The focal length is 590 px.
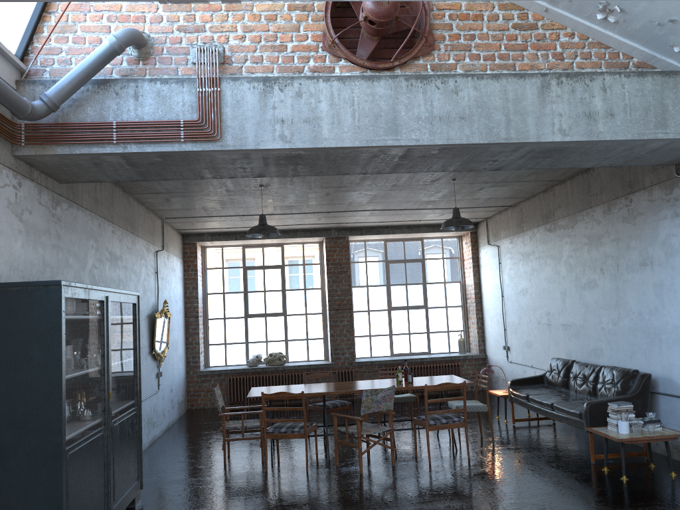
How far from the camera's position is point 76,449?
465 centimetres

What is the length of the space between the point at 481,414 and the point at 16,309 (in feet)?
27.2

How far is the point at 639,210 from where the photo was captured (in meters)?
7.52

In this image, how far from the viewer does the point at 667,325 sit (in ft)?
23.2

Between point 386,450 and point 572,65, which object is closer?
point 572,65

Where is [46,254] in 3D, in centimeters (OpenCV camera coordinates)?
(-283, 0, 567)

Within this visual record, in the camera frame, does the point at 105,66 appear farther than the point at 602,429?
No

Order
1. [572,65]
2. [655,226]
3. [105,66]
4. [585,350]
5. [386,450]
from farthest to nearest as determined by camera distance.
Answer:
[585,350] → [386,450] → [655,226] → [572,65] → [105,66]

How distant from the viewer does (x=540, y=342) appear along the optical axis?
419 inches

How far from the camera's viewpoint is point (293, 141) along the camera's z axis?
5.26 metres

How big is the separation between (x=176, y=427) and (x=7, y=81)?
24.6 ft

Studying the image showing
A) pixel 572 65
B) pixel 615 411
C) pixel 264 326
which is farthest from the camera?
pixel 264 326

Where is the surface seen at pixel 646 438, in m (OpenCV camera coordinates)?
(3.27, 1.96, 6.28)

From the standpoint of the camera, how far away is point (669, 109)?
5608 mm

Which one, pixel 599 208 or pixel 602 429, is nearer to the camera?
pixel 602 429

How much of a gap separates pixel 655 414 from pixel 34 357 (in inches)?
249

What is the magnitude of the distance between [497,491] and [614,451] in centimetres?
230

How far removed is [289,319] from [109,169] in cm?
888

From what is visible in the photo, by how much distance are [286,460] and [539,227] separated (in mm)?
5950

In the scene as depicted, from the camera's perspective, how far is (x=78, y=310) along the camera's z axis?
16.0 ft

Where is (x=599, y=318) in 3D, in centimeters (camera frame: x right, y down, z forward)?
(379, 93, 859)

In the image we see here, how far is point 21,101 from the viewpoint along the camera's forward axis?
15.0ft

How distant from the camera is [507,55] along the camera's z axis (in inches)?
222
